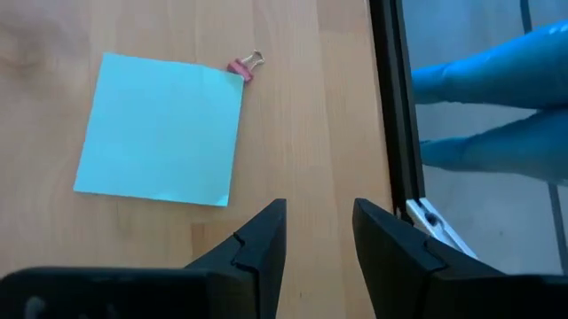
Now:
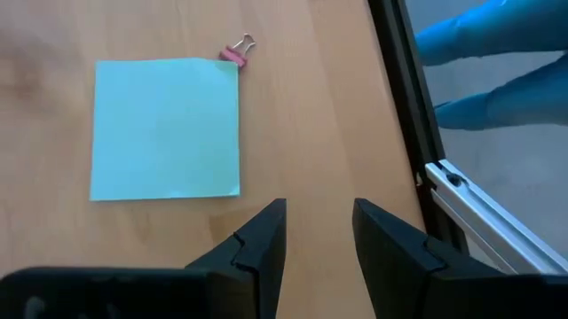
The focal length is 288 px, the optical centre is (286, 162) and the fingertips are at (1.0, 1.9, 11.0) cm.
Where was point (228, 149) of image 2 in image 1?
[223, 159]
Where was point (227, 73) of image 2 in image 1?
[232, 86]
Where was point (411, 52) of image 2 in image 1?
[406, 87]
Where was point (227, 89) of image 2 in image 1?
[230, 101]
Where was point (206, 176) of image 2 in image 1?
[197, 183]
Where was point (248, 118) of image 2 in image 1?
[246, 131]
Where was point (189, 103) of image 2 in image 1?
[191, 108]
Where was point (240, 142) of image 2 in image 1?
[236, 155]
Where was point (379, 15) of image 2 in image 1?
[381, 48]
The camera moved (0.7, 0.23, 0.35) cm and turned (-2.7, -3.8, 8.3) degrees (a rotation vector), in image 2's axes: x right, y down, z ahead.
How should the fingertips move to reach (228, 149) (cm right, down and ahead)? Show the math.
In image 1: (223, 159)
Lens distortion: small
With the camera's turn undone = (223, 159) rotated by (2.7, 3.8, -8.3) degrees = (242, 153)
Shift in x = 242 - 228 = 14 px
Pixels from centre = 242 - 286 = -44 px
Depth = (focal length * move right - pixels from centre * move ahead) / shift = (288 * 0.7 - (-44) * 0.35) / 14 = (201.6 - (-15.4)) / 14 = 217 / 14 = 15.5 cm
Right of the camera = (x - centre x) * depth / focal length = (228 - 286) * 15.5 / 288 = -3.1 cm
Down from the camera = (y - centre y) * depth / focal length = (149 - 162) * 15.5 / 288 = -0.7 cm
From the fingertips = (right, down, depth) - fingertips = (-3.1, -0.7, 15.5) - (1.0, 1.9, 11.0) = (-4.1, -2.6, 4.5) cm
Is that point where the fingertips would close? no
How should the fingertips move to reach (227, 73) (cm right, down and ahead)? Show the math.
In image 1: (232, 86)
Lens distortion: small
With the camera's turn undone = (232, 86) rotated by (2.7, 3.8, -8.3) degrees = (240, 80)
Shift in x = 240 - 227 = 13 px
Pixels from centre = 240 - 286 = -46 px
Depth = (focal length * move right - pixels from centre * move ahead) / shift = (288 * 0.7 - (-46) * 0.35) / 13 = (201.6 - (-16.1)) / 13 = 217.7 / 13 = 16.7 cm
Right of the camera = (x - centre x) * depth / focal length = (227 - 286) * 16.7 / 288 = -3.4 cm
Down from the camera = (y - centre y) * depth / focal length = (73 - 162) * 16.7 / 288 = -5.2 cm
From the fingertips = (right, down, depth) - fingertips = (-3.4, -5.2, 16.7) - (1.0, 1.9, 11.0) = (-4.4, -7.1, 5.7) cm
Is that point where the fingertips would close? no
